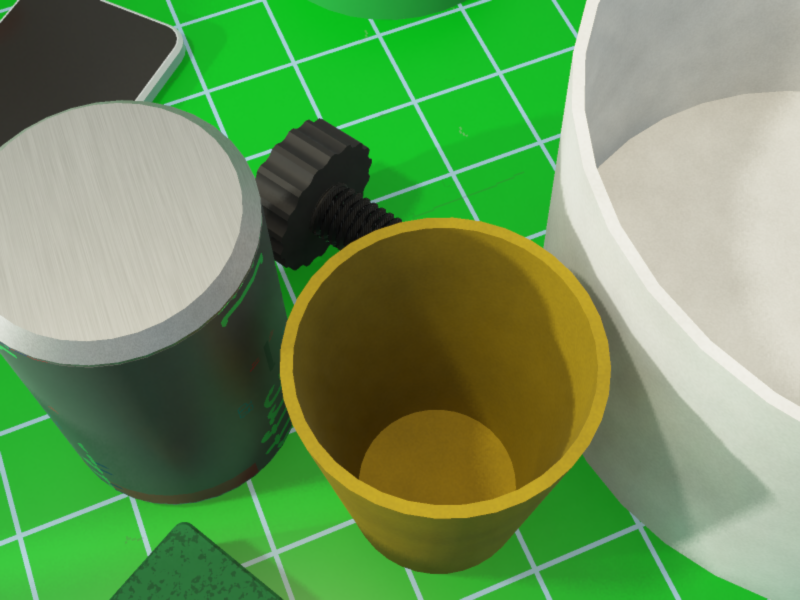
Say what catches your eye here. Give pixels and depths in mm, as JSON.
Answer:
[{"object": "cup", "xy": [444, 384], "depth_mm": 337}]

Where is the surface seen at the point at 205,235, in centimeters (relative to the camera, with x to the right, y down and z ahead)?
(-4.5, -1.5, 25.7)

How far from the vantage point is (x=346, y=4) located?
1.402ft

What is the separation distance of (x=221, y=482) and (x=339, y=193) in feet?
0.322

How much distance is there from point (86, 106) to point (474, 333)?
120 mm

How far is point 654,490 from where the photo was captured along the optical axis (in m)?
0.311

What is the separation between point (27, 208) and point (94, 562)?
0.123m

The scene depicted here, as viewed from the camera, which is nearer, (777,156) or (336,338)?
(336,338)

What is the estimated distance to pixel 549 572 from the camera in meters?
0.330

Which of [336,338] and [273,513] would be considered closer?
[336,338]

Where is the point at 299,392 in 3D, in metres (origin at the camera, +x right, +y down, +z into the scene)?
(-0.024, 0.022, 0.261)

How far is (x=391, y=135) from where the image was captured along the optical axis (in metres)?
0.405

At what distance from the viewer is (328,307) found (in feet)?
0.910

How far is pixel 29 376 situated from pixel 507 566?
0.495 ft

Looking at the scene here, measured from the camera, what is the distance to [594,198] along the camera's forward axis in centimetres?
25.6

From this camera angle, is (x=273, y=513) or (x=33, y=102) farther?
(x=33, y=102)

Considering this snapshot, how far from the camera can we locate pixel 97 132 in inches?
10.69

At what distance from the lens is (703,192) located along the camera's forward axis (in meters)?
0.388
